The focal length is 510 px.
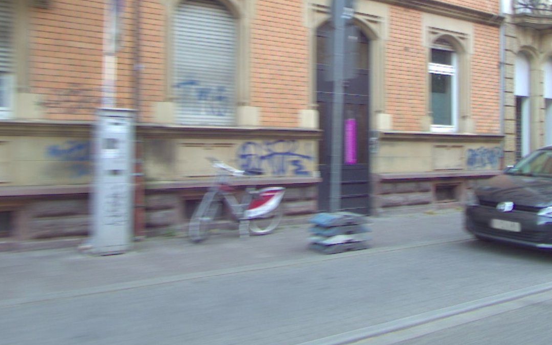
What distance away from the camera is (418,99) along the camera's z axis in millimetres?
10338

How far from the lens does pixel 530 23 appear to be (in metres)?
12.3

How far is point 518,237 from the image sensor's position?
659cm

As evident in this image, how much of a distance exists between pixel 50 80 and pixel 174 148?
6.39 ft

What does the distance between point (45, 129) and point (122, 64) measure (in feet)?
4.35

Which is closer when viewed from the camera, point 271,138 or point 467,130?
point 271,138

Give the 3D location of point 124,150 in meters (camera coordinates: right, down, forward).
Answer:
(-1.91, -0.27, 6.28)

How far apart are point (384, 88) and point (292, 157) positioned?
2550 mm

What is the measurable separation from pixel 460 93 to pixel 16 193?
9078mm

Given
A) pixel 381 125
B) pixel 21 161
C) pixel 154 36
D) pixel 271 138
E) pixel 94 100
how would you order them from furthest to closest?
pixel 381 125, pixel 271 138, pixel 154 36, pixel 94 100, pixel 21 161

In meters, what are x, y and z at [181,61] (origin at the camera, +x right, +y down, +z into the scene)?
(-1.46, -1.63, 7.60)

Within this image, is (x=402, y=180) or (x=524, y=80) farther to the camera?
(x=524, y=80)

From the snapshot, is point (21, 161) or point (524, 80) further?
point (524, 80)

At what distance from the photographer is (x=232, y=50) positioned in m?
8.05

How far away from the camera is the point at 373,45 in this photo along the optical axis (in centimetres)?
968

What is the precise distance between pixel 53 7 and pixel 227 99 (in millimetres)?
2944

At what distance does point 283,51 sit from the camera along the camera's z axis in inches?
330

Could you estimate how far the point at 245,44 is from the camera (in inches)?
315

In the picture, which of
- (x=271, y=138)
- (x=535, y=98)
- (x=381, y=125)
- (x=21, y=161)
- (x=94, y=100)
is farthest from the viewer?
(x=535, y=98)

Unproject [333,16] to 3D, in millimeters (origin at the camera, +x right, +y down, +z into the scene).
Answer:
(786, -2057, 6822)

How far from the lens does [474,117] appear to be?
37.5 ft

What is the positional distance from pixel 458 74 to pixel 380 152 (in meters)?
2.98

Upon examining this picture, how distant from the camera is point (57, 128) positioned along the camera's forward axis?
20.7 feet
